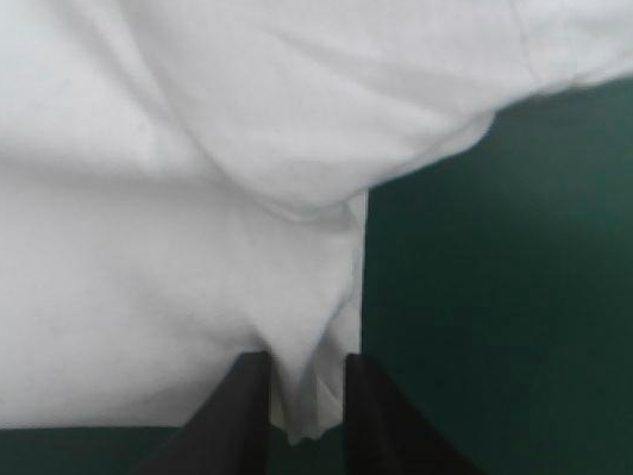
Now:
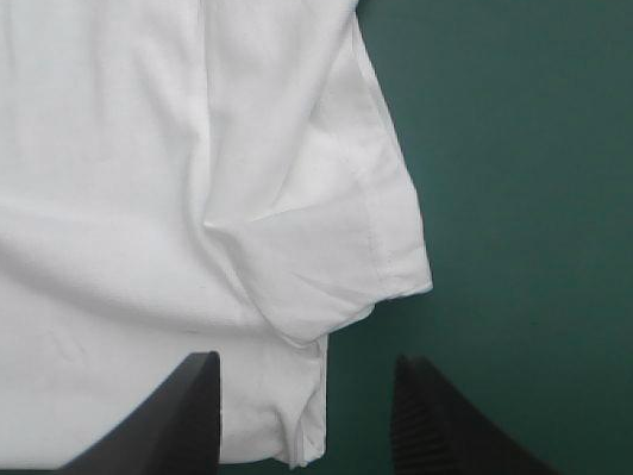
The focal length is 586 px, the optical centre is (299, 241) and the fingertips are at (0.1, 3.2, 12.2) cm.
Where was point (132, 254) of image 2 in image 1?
out of view
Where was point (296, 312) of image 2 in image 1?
[285, 141]
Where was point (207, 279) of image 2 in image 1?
[76, 62]
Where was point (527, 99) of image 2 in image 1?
out of view
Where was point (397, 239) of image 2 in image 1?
out of view
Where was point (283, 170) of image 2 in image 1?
out of view
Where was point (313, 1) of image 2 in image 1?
out of view
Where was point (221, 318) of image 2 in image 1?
[108, 155]
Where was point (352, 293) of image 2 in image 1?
[440, 82]
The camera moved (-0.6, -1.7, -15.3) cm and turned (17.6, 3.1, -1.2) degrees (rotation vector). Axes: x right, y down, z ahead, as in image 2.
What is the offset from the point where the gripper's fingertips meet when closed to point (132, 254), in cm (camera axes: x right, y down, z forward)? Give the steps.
Match in image 1: out of view, so can't triangulate
Depth ≈ 27.2 cm
Right of the camera = (x − centre x) × depth / focal length = (132 − 299) × 27.2 / 586 = -7.8 cm
Down from the camera = (y − centre y) × depth / focal length = (254 − 241) × 27.2 / 586 = 0.6 cm
From the fingertips = (right, down, depth) − fingertips = (-7.8, 0.6, 27.2) − (0.1, 3.2, 12.2) = (-7.9, -2.6, 15.0) cm
Is that point where the fingertips would close? no
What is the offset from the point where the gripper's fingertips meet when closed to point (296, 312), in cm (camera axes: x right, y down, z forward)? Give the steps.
Match in image 1: (285, 141)
Lens distortion: small
With the camera's turn undone = (285, 141) rotated by (-17.6, -3.1, 1.2) degrees = (253, 322)
Parallax in x = 253 − 296 = -43 px
Pixels from centre = 253 − 299 = -46 px
Depth = (focal length × move right − pixels from centre × move ahead) / parallax = (586 × (-0.6) − (-46) × (-15.3)) / (-43) = (-351.6 − 703.8) / (-43) = -1055.4 / (-43) = 24.5 cm
Right of the camera = (x − centre x) × depth / focal length = (296 − 299) × 24.5 / 586 = -0.1 cm
Down from the camera = (y − centre y) × depth / focal length = (312 − 241) × 24.5 / 586 = 3.0 cm
From the fingertips = (right, down, depth) − fingertips = (-0.1, 3.0, 24.5) − (0.1, 3.2, 12.2) = (-0.2, -0.2, 12.3) cm
Is that point where the fingertips would close? no
